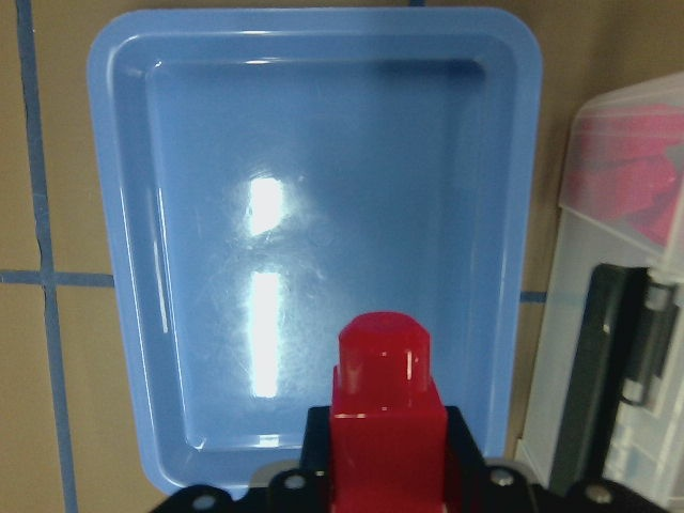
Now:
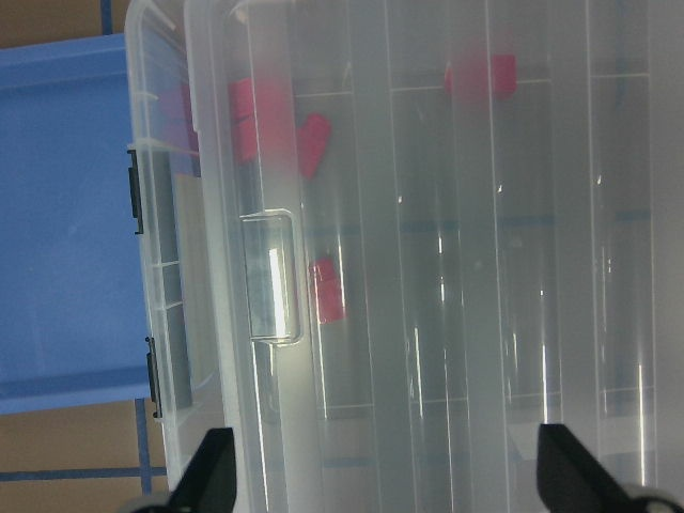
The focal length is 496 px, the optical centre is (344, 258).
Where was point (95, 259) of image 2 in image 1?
[332, 298]
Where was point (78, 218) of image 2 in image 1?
[317, 247]
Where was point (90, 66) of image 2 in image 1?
[370, 48]
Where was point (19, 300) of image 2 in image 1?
[229, 341]
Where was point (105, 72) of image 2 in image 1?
[384, 56]
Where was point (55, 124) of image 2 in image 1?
[301, 120]
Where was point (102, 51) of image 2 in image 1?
[404, 33]
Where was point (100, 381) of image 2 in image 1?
hidden
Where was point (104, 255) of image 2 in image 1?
[344, 295]
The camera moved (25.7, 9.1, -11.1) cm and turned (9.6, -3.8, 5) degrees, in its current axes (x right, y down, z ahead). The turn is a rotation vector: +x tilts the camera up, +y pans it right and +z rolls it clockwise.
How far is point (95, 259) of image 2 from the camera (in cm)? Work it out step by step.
Match in image 1: (332, 298)
Lens distortion: small
Without the rotation = (332, 298) rotated by (-9.6, 3.8, -5) degrees = (372, 383)
Parallax in x = 372 − 95 = 277 px
Pixels from centre = 372 − 344 = 28 px
Depth = (focal length × move right − pixels from centre × move ahead) ÷ parallax = (496 × 25.7 − 28 × (-11.1)) ÷ 277 = (12747.2 − (-310.8)) ÷ 277 = 13058 ÷ 277 = 47.1 cm
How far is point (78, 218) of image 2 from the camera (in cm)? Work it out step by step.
Match in image 1: (317, 247)
Lens distortion: small
Without the rotation = (317, 247) rotated by (-9.6, 3.8, -5) degrees = (353, 331)
Parallax in x = 353 − 78 = 275 px
Pixels from centre = 353 − 344 = 9 px
Depth = (focal length × move right − pixels from centre × move ahead) ÷ parallax = (496 × 25.7 − 9 × (-11.1)) ÷ 275 = (12747.2 − (-99.9)) ÷ 275 = 12847.1 ÷ 275 = 46.7 cm
